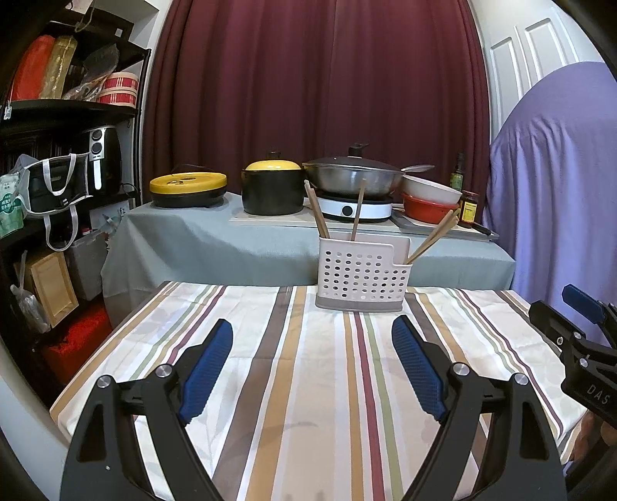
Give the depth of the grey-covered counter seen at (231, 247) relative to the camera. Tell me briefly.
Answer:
60.3cm from the camera.
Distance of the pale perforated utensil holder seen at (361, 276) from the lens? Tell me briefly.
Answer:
Approximately 43.7cm.
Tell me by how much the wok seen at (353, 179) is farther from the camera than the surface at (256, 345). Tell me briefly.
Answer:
Looks like 24.0cm.
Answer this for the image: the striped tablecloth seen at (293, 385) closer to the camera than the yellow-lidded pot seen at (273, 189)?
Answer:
yes
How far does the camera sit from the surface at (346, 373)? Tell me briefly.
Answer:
About 30.8cm from the camera.
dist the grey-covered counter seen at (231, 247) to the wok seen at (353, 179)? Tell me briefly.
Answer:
It comes to 36.9cm.
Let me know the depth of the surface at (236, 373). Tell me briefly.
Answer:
29.4cm, roughly.
